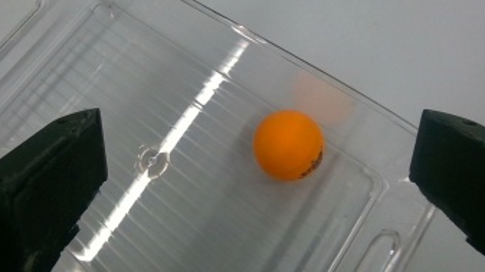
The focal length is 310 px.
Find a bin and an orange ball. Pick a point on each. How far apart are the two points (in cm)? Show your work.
Bin: pixel (19, 13), depth ~ 27.3 cm
Orange ball: pixel (288, 144), depth ~ 16.6 cm
Offset across the image ~ 23.8 cm
Depth offset = 27.3 - 16.6 = 10.7 cm
Total distance = sqrt(offset across the image**2 + depth offset**2) = sqrt(23.8**2 + 10.7**2) = 26.1 cm
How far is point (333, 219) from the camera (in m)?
0.191
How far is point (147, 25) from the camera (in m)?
0.253
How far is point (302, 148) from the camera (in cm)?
16.5
